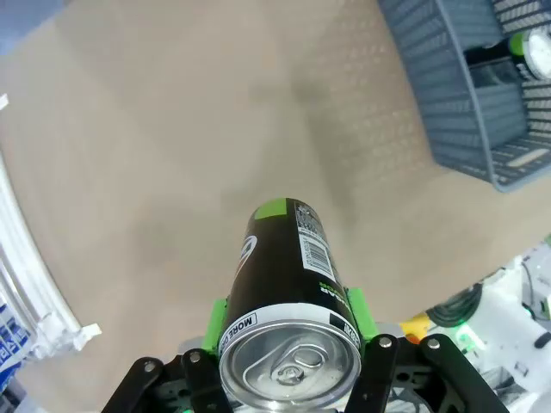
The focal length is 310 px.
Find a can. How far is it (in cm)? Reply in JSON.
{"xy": [289, 343], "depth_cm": 10.6}
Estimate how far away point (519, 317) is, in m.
0.46
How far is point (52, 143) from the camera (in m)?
0.32
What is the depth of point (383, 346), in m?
0.10
